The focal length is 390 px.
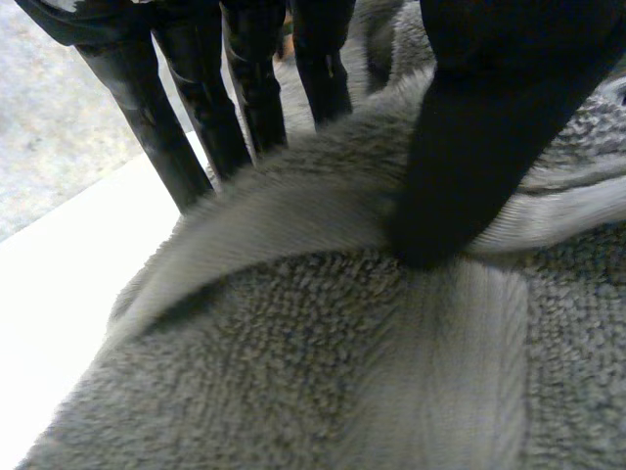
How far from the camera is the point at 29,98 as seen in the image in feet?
2.17

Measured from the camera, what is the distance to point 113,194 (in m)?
0.66

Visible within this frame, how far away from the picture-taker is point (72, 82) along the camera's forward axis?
28.65 inches

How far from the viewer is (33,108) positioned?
26.19 inches

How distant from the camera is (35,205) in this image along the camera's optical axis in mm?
651

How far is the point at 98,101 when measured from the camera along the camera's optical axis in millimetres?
768

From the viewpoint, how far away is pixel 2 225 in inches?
23.91

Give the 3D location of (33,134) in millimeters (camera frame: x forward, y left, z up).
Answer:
(661, 487, 180)

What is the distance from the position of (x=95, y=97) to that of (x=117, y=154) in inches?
4.56

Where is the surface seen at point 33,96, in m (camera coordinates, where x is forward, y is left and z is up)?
(0.667, 0.491, 0.249)

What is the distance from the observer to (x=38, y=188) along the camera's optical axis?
65.9 centimetres

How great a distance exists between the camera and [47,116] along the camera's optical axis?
682mm

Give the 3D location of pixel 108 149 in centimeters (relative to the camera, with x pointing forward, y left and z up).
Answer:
(77.5, 41.8, 18.1)
